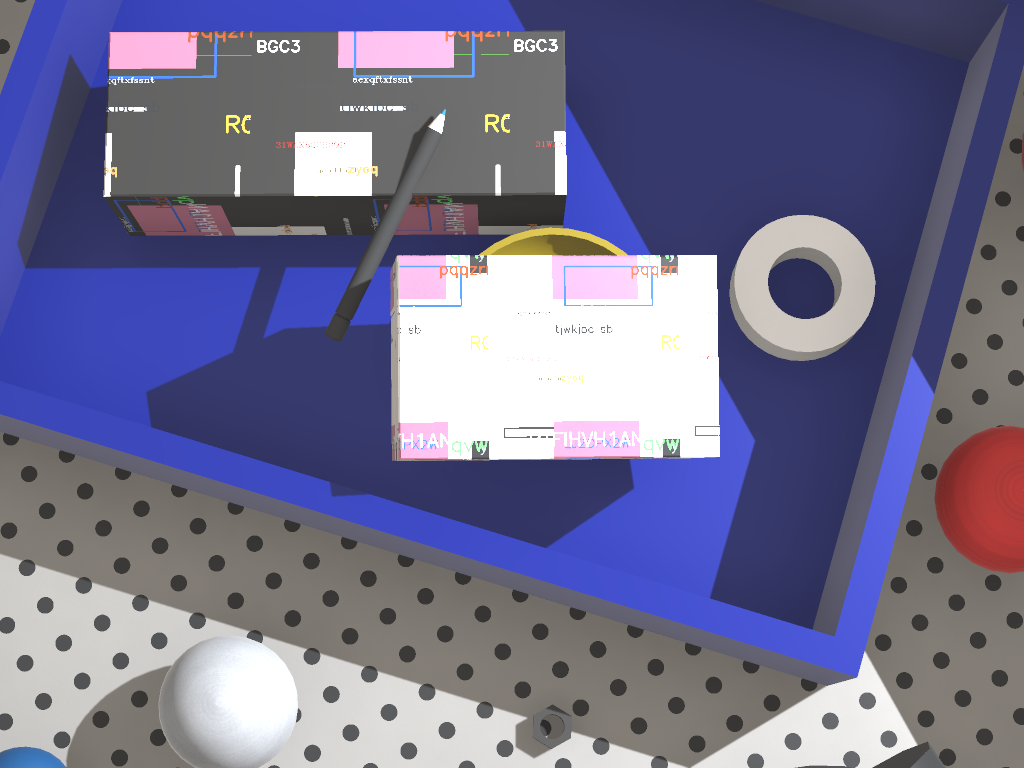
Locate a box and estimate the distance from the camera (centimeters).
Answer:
[334,131], 84.3 centimeters

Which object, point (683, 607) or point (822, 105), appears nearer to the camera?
point (683, 607)

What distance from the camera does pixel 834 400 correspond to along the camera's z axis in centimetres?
88.7

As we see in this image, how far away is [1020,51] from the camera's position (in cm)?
84.2

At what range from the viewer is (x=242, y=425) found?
884mm

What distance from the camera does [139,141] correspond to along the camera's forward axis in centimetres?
84.2

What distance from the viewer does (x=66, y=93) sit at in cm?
88.0

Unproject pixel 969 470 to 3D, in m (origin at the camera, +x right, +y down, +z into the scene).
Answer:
(0.188, 0.036, 0.836)

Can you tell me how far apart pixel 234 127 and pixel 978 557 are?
0.36m

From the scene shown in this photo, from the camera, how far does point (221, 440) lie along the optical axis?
34.74 inches

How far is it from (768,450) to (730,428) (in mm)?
19

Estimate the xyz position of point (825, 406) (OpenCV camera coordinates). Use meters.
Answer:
(0.137, 0.010, 0.887)

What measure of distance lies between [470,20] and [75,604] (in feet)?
1.03

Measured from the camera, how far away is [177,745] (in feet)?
2.69

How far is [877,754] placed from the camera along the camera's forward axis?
2.826ft

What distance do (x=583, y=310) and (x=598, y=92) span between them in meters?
0.16

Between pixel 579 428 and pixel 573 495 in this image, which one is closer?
pixel 579 428
